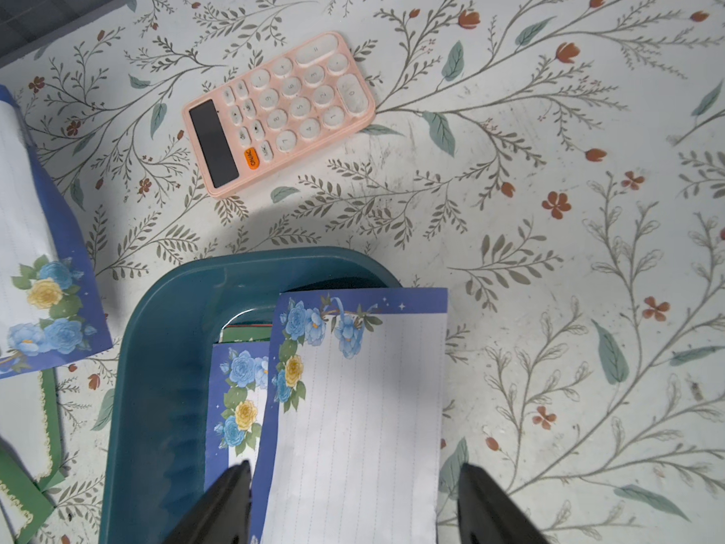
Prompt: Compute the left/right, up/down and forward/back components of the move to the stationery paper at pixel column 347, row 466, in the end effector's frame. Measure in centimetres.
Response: You'd move 0.6 centimetres left, 6.2 centimetres down and 5.4 centimetres forward.

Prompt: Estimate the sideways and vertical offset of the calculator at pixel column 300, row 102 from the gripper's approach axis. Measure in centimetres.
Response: The sideways and vertical offset from the gripper's axis to the calculator at pixel column 300, row 102 is 4.6 centimetres left and 9.5 centimetres up.

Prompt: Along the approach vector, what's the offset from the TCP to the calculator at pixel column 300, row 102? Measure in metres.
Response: 0.226 metres along the approach axis.

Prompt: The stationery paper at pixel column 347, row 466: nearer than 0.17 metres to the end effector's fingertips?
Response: yes

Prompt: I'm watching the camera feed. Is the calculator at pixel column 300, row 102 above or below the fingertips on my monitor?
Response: In the photo, the calculator at pixel column 300, row 102 is above the fingertips.

